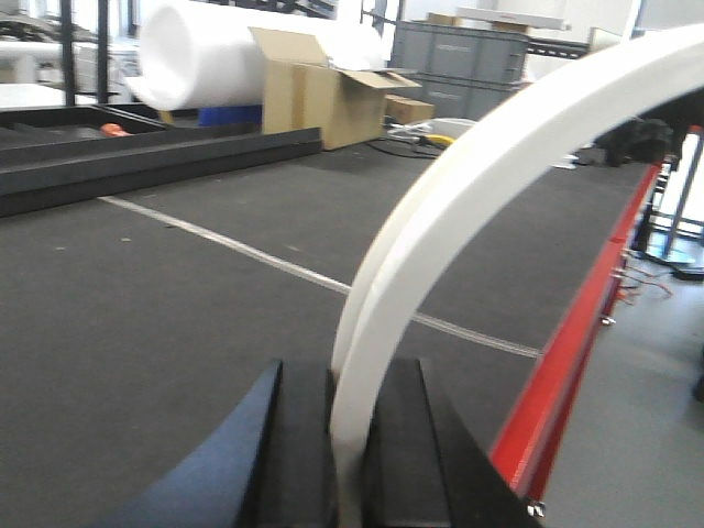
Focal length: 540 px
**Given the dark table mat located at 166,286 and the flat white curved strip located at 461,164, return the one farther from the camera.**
the dark table mat

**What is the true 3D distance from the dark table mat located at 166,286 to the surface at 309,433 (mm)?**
about 763 mm

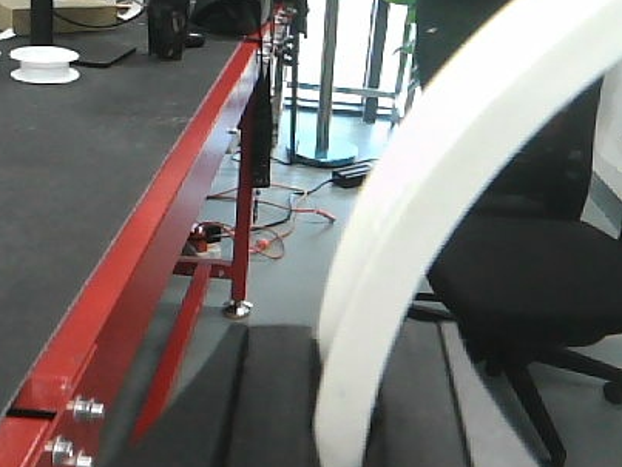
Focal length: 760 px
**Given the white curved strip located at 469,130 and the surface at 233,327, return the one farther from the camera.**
the surface at 233,327

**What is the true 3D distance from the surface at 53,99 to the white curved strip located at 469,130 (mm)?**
about 1173 mm

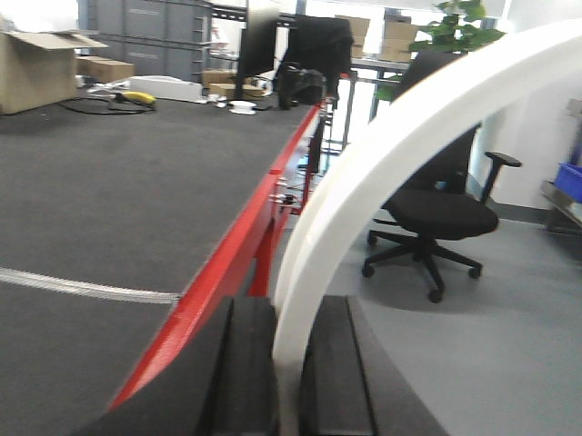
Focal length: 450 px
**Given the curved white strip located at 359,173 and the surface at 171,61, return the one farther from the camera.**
the surface at 171,61

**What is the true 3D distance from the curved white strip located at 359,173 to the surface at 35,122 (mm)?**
about 1531 mm

